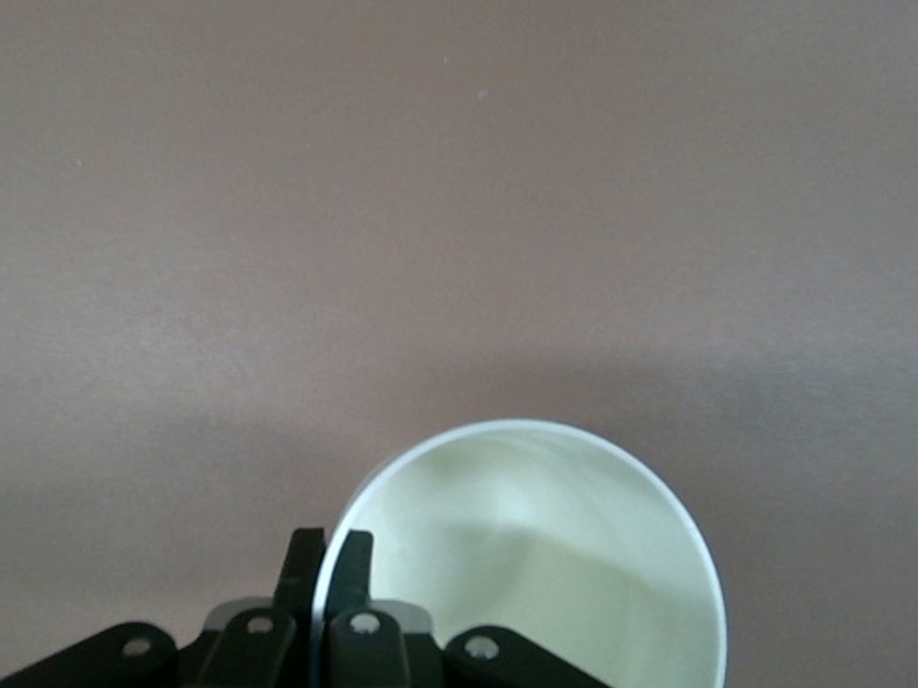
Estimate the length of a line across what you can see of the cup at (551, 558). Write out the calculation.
Real size ≈ 8.2 cm
Edges: (350, 501), (724, 608)
Size in pixels = sqrt((724 - 350)^2 + (608 - 501)^2) = 389 px
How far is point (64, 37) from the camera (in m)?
0.307
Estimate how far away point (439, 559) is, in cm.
20.6
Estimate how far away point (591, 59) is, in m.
0.300
